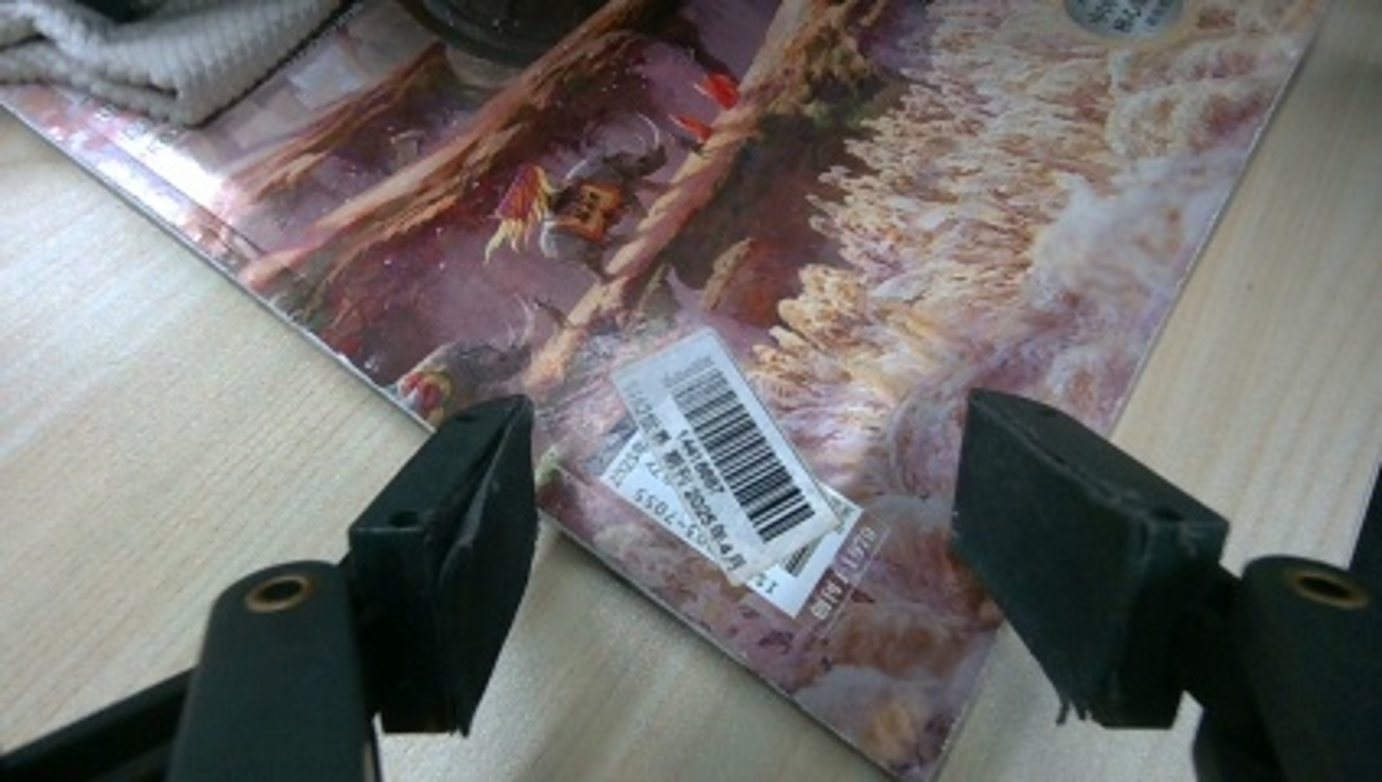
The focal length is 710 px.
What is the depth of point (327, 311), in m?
0.127
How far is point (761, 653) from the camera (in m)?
0.101
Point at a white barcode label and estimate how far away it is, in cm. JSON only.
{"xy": [783, 584], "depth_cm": 10.4}
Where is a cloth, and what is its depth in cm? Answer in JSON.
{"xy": [171, 60], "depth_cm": 14.9}
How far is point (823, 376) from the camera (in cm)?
11.8
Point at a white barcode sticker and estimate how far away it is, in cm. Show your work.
Pixel: (741, 480)
Opposite edges: (660, 356), (787, 557)
Size in the image = sqrt((787 - 660)^2 + (557 - 356)^2) = 238 px
Actual size: about 3.9 cm
Distance = focal length * actual size / size in the image = 710 * 3.9 / 238 = 11.6 cm
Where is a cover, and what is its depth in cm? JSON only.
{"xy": [832, 210], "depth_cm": 13.3}
